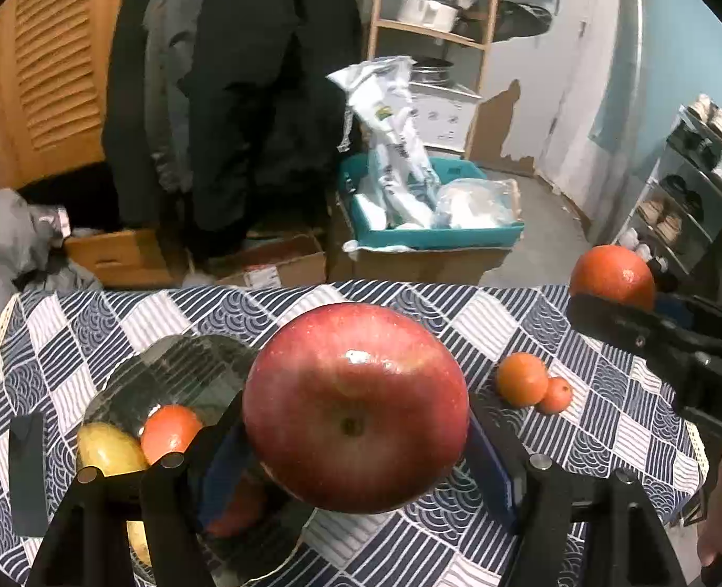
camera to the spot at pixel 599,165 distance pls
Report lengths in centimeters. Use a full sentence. From where the picture was taken, the spot at pixel 599,165 is about 130.8cm away.
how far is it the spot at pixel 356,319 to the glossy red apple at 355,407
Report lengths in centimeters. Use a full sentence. The distance of the spot at pixel 356,319 from the glossy red apple at 355,407 is about 2.4cm.
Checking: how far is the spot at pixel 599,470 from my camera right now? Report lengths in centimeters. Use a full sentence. The spot at pixel 599,470 has a depth from the camera of 27.0cm.
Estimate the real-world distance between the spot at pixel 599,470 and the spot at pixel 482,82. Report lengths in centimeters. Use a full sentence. The distance of the spot at pixel 599,470 from the spot at pixel 482,82 is about 83.5cm.
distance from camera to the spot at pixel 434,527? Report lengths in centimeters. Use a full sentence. From where the picture was taken, the spot at pixel 434,527 is about 22.0cm away.
